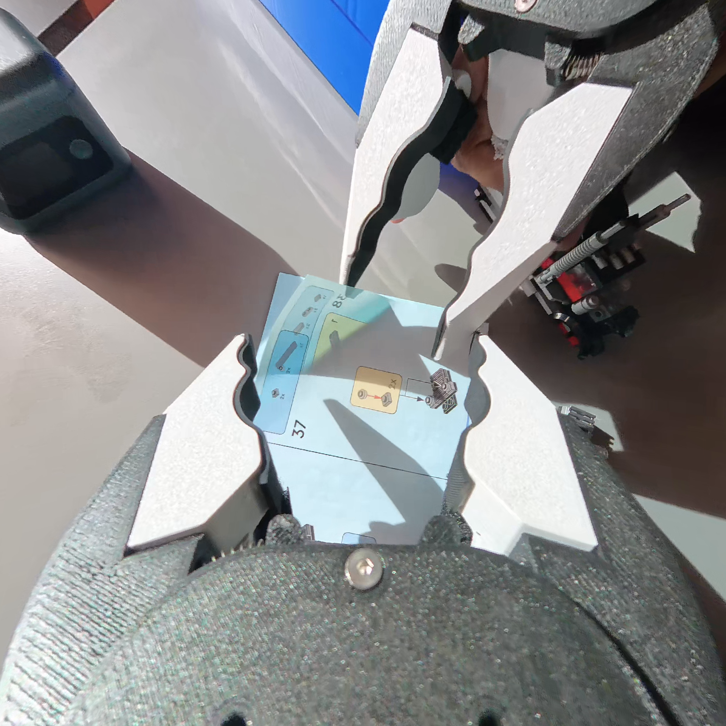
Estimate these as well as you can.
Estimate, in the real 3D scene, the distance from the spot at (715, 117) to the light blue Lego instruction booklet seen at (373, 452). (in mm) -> 391 mm
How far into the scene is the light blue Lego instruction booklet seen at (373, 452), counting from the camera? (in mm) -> 164 mm
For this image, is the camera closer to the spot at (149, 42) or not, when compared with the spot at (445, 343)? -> No
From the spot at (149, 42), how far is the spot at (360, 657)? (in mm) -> 339 mm
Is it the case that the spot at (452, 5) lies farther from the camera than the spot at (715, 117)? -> No
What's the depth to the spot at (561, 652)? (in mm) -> 42 mm
